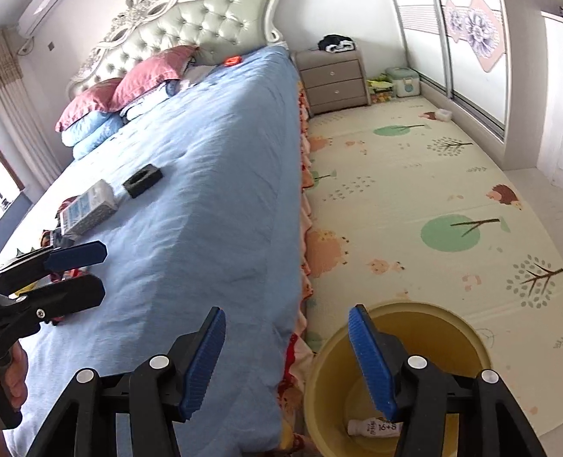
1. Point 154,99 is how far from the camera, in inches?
Approximately 55.4 in.
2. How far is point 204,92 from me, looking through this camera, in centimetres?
Around 94.6 cm.
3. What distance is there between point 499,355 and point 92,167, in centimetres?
Estimated: 149.6 cm.
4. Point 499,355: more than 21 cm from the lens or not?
Yes
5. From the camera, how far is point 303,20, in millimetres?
That's 1481 mm.
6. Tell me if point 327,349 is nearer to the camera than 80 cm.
Yes
